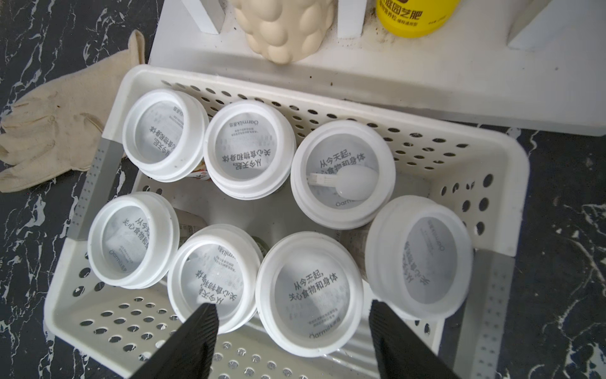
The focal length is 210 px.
Prompt: To drag the yellow bottle at (411, 19) away from the yogurt jar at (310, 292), should I pull it leftward in the picture?
Response: no

Prompt: Suppose the yellow bottle at (411, 19) gets nudged to the left in the picture; would it end up more centred?
Response: yes

